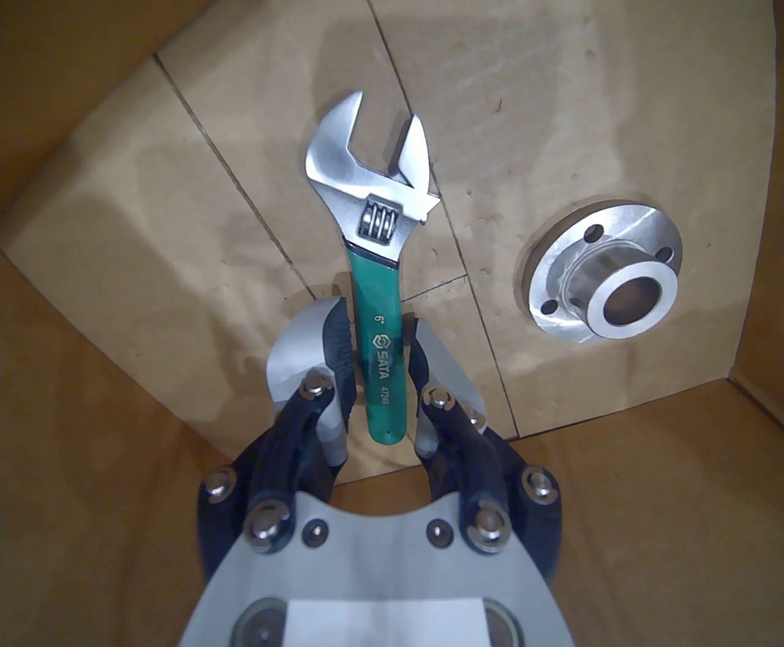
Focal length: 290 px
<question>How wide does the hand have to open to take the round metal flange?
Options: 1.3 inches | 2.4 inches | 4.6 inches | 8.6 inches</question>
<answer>2.4 inches</answer>
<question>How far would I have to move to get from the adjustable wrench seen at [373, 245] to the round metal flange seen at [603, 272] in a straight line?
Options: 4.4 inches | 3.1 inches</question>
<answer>3.1 inches</answer>
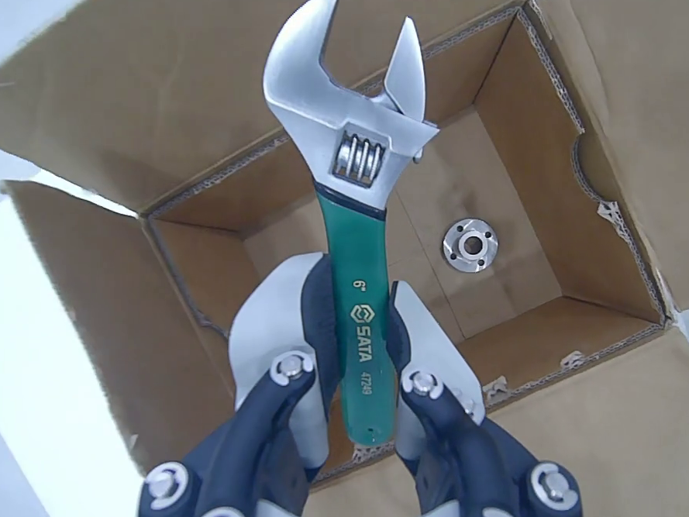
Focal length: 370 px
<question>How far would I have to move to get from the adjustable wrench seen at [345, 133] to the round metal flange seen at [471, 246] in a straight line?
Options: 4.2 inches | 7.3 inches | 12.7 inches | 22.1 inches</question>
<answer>12.7 inches</answer>
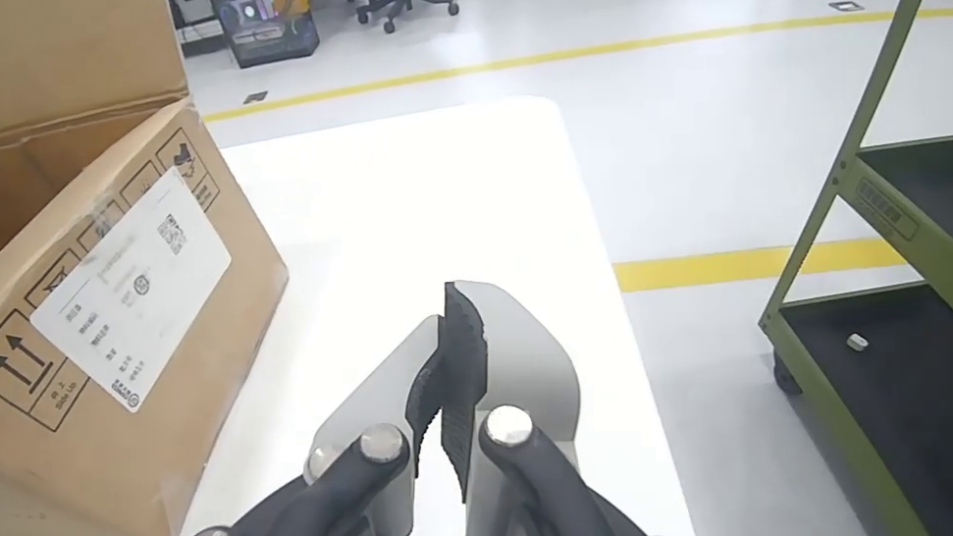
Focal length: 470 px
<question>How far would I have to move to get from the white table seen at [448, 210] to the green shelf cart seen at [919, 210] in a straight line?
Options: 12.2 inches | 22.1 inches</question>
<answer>22.1 inches</answer>
